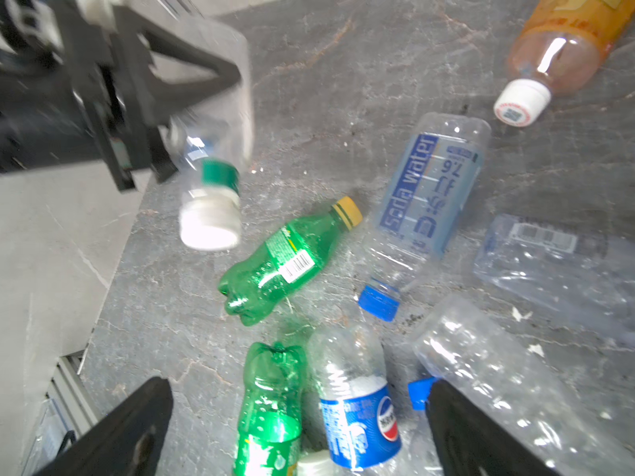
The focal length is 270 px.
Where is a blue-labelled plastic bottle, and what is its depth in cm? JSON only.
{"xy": [414, 220], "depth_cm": 20.3}
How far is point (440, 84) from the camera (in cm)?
27.1
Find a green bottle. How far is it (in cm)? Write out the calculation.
Location: (292, 256)
Edge pixels: (226, 310), (353, 203)
Size in the image = √((353 − 226)² + (310 − 203)²) = 166 px
True size ≈ 16.3 cm
Distance from the camera = focal length × true size ÷ size in the image = 270 × 16.3 ÷ 166 = 26.5 cm
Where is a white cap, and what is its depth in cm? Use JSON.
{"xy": [522, 101], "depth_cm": 19.7}
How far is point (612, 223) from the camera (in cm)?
19.0
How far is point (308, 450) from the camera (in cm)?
26.2
